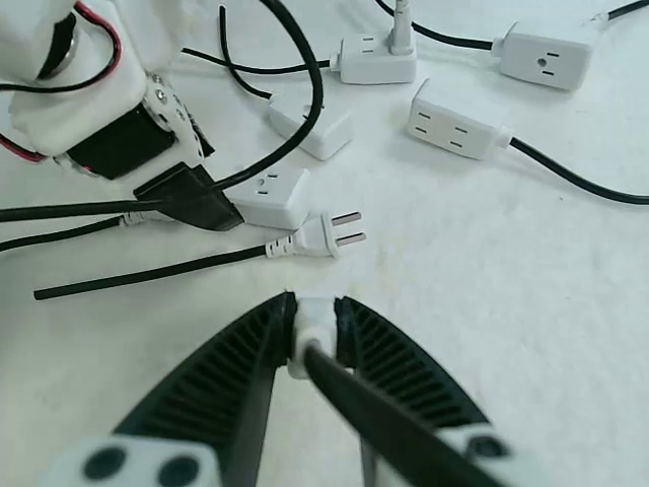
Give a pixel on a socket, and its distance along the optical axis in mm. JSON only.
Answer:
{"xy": [269, 194], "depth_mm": 227}

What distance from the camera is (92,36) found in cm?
14.8

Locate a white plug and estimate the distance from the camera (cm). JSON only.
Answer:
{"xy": [312, 329], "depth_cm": 12.0}

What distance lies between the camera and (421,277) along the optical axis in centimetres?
22.1

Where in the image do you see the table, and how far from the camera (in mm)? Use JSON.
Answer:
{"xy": [507, 305], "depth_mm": 208}

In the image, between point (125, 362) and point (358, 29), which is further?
point (358, 29)

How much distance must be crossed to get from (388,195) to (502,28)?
0.462 ft

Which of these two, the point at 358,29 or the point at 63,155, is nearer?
the point at 63,155

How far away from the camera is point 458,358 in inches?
7.86

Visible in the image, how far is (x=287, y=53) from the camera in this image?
31.1 cm

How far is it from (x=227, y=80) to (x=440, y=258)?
186mm

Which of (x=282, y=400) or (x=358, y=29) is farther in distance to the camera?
(x=358, y=29)

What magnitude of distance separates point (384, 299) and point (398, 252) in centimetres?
2.6

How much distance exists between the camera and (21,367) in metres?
0.227

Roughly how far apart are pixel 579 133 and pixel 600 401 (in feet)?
0.454

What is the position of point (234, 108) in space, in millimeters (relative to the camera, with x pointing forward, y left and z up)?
(295, 54, 82)

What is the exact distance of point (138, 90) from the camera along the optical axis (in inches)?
6.19

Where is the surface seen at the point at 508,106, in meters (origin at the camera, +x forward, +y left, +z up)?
(0.262, -0.108, 0.074)

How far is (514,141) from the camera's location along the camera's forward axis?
0.238m

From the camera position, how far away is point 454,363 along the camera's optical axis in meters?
0.199
